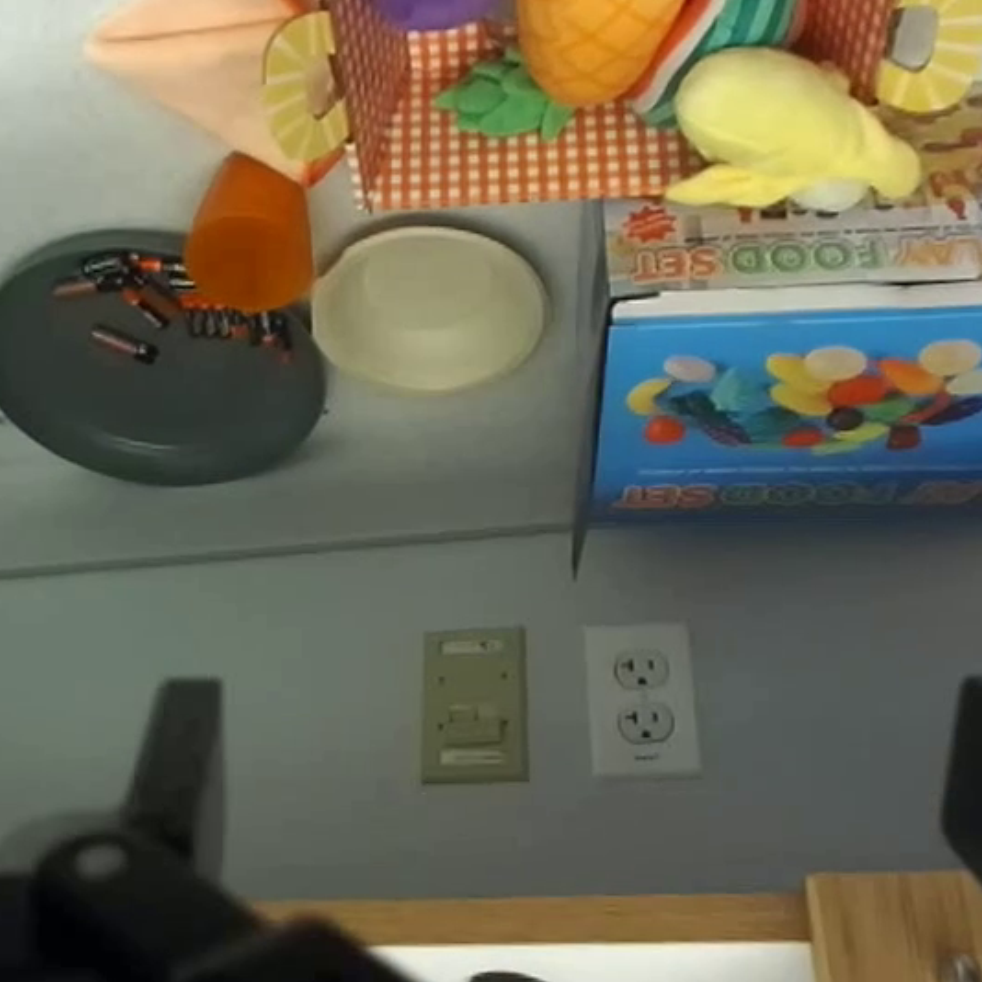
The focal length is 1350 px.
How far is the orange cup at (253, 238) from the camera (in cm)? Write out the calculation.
Physical size ≈ 7.5 cm
Edge pixels: (197, 216), (313, 263)
Apparent size = √((313 - 197)² + (263 - 216)²) = 125 px
Distance = focal length · physical size / apparent size = 1350 · 7.5 / 125 = 81.0 cm
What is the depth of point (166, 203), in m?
0.878
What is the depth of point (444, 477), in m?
0.999
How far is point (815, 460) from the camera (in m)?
0.761
